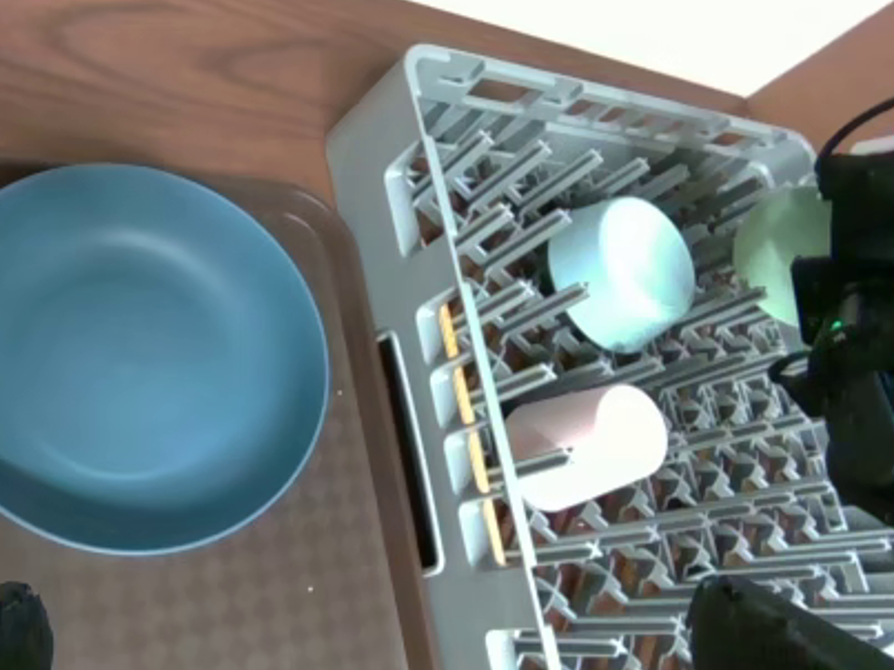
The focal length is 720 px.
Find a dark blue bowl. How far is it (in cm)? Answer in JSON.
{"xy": [120, 360], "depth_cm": 39.6}
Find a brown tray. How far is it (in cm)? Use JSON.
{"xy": [242, 648], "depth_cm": 38.4}
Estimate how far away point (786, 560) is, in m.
0.597
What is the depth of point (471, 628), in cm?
40.9
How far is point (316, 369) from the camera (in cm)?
40.7
